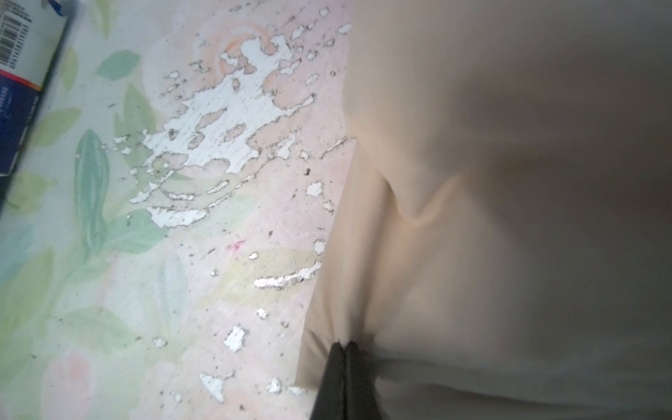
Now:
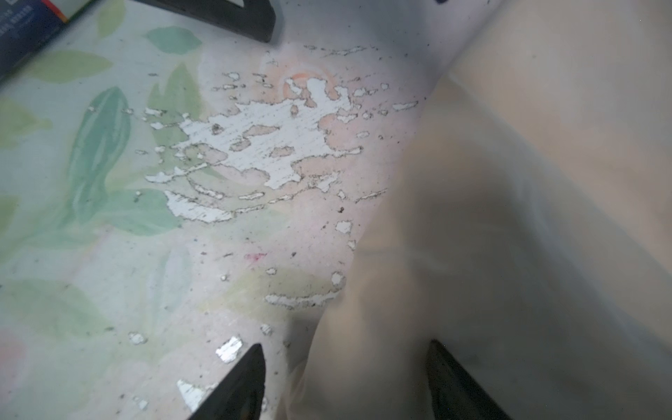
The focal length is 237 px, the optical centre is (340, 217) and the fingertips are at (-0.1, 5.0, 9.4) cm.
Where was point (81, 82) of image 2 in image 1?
[65, 136]
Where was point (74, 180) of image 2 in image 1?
[83, 221]
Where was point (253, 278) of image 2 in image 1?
[239, 267]
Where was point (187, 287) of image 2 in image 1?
[185, 289]
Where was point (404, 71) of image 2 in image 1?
out of view
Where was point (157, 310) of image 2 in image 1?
[168, 315]
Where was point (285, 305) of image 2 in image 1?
[274, 286]
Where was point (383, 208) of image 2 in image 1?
[354, 154]
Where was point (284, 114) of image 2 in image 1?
[227, 93]
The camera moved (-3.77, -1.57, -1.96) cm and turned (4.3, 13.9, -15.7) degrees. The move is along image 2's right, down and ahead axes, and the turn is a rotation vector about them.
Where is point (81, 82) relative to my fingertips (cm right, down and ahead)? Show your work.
In image 1: (65, 136)
Lens distortion: small
Without the rotation = (65, 136) rotated by (-4.3, -13.9, 15.7) degrees = (-57, 22)
Disparity in x = -57 - 81 = -138 px
Pixels from centre = -57 - 340 = -397 px
Depth = (focal length * move right - pixels from centre * move ahead) / disparity = (237 * (-3.77) - (-397) * (-1.96)) / (-138) = (-893.49 - 778.12) / (-138) = -1671.61 / (-138) = 12.1 cm
Right of the camera ~ -13.3 cm
Down from the camera ~ -6.5 cm
Offset = (right, down, depth) - fingertips = (-13.3, -6.5, 12.1) - (-0.1, 5.0, 9.4) = (-13.2, -11.5, 2.7) cm
Between the fingers? no
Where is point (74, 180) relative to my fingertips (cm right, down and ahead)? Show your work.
In image 1: (83, 221)
Lens distortion: small
Without the rotation = (83, 221) rotated by (-4.3, -13.9, 15.7) degrees = (-76, 137)
Disparity in x = -76 - 74 = -150 px
Pixels from centre = -76 - 340 = -416 px
Depth = (focal length * move right - pixels from centre * move ahead) / disparity = (237 * (-3.77) - (-416) * (-1.96)) / (-150) = (-893.49 - 815.36) / (-150) = -1708.85 / (-150) = 11.4 cm
Right of the camera = (x - centre x) * depth / focal length = (74 - 340) * 11.4 / 237 = -12.8 cm
Down from the camera = (y - centre y) * depth / focal length = (180 - 217) * 11.4 / 237 = -1.8 cm
Offset = (right, down, depth) - fingertips = (-12.8, -1.8, 11.4) - (-0.1, 5.0, 9.4) = (-12.7, -6.8, 2.0) cm
Between the fingers? no
